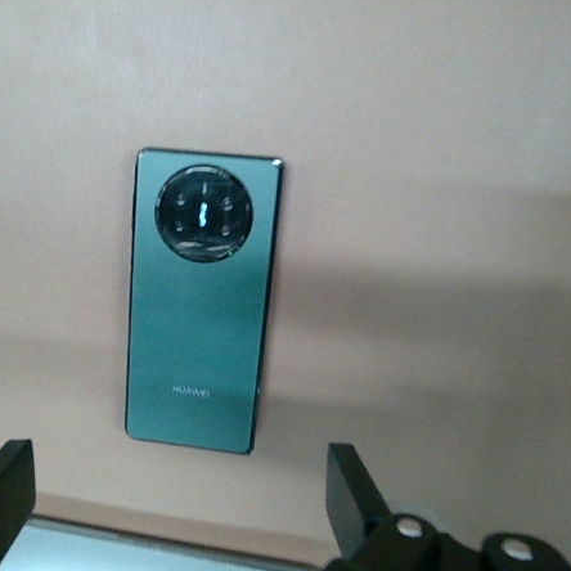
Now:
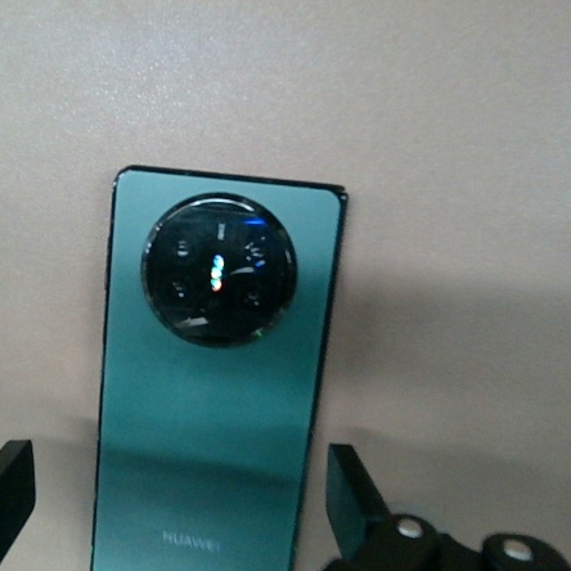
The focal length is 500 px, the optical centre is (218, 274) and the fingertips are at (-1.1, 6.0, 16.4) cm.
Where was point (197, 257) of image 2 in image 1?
[190, 205]
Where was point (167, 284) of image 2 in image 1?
[172, 223]
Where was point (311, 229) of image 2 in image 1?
[261, 188]
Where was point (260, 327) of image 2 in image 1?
[230, 248]
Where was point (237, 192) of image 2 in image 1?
[214, 163]
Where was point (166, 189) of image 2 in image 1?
[169, 163]
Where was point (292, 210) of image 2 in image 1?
[248, 175]
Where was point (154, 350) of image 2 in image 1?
[163, 267]
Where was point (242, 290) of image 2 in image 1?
[218, 225]
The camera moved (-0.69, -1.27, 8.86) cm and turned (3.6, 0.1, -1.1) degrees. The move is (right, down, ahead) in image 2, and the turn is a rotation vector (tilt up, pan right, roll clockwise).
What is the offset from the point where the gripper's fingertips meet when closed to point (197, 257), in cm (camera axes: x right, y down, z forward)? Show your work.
Match in image 1: (190, 205)
Lens distortion: small
Without the rotation = (190, 205) rotated by (-3.6, -0.1, 1.1) degrees = (190, 236)
Disparity in y = 236 - 257 = -21 px
Pixels from centre = 236 - 274 = -38 px
Depth = (focal length × move down - pixels from centre × move ahead) / disparity = (500 × (-1.27) - (-38) × 8.86) / (-21) = (-635 - (-336.68)) / (-21) = -298.32 / (-21) = 14.2 cm
Right of the camera = (x - centre x) × depth / focal length = (197 - 218) × 14.2 / 500 = -0.6 cm
Down from the camera = (y - centre y) × depth / focal length = (257 - 274) × 14.2 / 500 = -0.5 cm
Offset = (right, down, depth) - fingertips = (-0.6, -0.5, 14.2) - (-1.1, 6.0, 16.4) = (0.5, -6.5, -2.2) cm
Between the fingers? no
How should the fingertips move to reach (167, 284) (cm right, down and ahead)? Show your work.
Match in image 1: (172, 223)
Lens distortion: small
Without the rotation = (172, 223) rotated by (-3.6, -0.1, 1.1) degrees = (172, 254)
Disparity in y = 254 - 284 = -30 px
Pixels from centre = 254 - 274 = -20 px
Depth = (focal length × move down - pixels from centre × move ahead) / disparity = (500 × (-1.27) - (-20) × 8.86) / (-30) = (-635 - (-177.2)) / (-30) = -457.8 / (-30) = 15.3 cm
Right of the camera = (x - centre x) × depth / focal length = (167 - 218) × 15.3 / 500 = -1.6 cm
Down from the camera = (y - centre y) × depth / focal length = (284 - 274) × 15.3 / 500 = 0.3 cm
Offset = (right, down, depth) - fingertips = (-1.6, 0.3, 15.3) - (-1.1, 6.0, 16.4) = (-0.5, -5.7, -1.1) cm
Between the fingers? no
